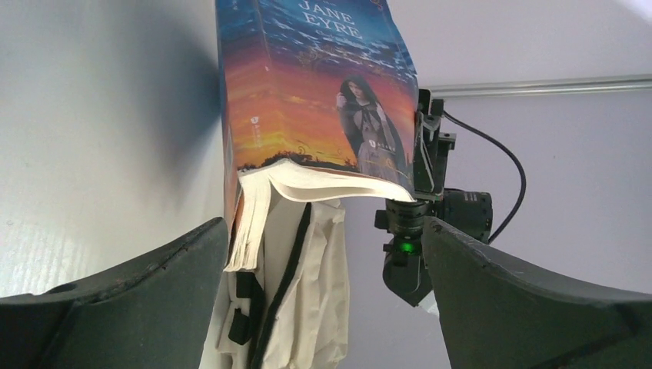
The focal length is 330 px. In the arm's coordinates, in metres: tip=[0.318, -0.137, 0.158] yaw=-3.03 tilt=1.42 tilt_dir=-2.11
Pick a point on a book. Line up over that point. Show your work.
Book: pixel (322, 91)
Going straight down, the gripper lands at: (63, 219)
Offset right in the image ≈ 0.038 m
Offset up in the image ≈ 0.072 m
Image right, in the arm's axes = (cos(yaw), sin(yaw)) = (cos(-3.03), sin(-3.03)) = (-0.994, -0.111)
Image up, in the arm's axes = (-sin(yaw), cos(yaw)) = (0.111, -0.994)
Move = offset right × image right + offset up × image up = 0.038 × (-0.994, -0.111) + 0.072 × (0.111, -0.994) = (-0.030, -0.076) m
Goal = tip + move = (0.318, -0.137) + (-0.030, -0.076) = (0.288, -0.213) m
Length of the move = √((-0.030)² + (-0.076)²) = 0.082 m
Lined up before the move (within 0.02 m)? 0.082 ≥ 0.02, so no
